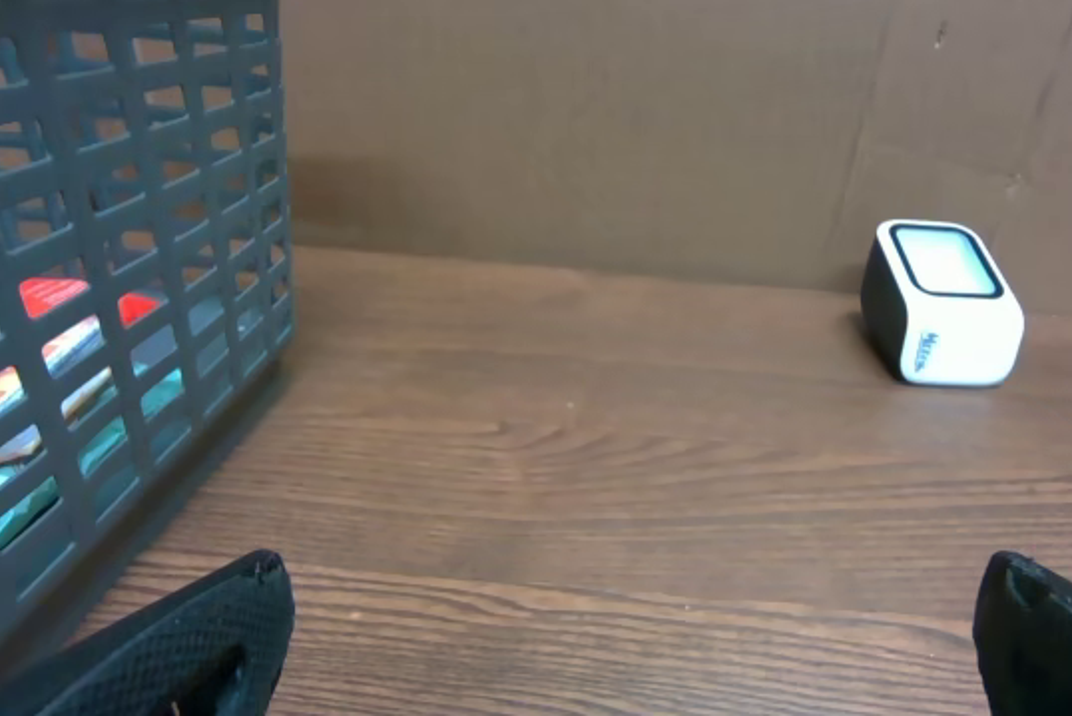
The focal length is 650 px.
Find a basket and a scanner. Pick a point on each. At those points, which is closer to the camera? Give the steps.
Basket: at (104, 298), depth ≈ 23.8 cm
Scanner: at (943, 304), depth ≈ 46.5 cm
Comparison: 23.8 < 46.5
Closer: basket
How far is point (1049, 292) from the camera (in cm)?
61.4
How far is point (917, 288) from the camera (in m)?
0.473
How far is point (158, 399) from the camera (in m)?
0.295
